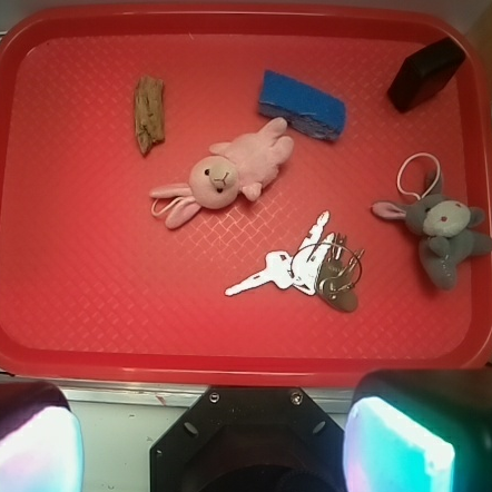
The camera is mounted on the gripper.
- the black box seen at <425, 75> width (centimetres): 6.0
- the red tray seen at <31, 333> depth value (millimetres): 281
